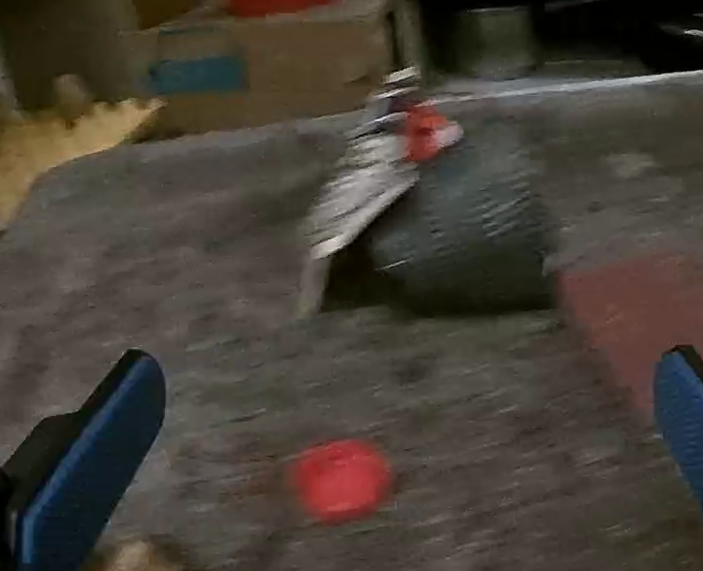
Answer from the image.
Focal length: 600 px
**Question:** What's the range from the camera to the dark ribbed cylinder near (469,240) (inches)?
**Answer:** 9.8 in

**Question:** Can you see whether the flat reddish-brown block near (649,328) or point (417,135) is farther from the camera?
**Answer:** point (417,135)

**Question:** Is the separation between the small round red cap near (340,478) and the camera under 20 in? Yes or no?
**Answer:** yes

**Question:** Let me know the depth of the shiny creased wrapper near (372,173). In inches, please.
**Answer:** 10.1 in

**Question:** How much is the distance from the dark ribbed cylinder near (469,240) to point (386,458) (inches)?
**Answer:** 3.8 in

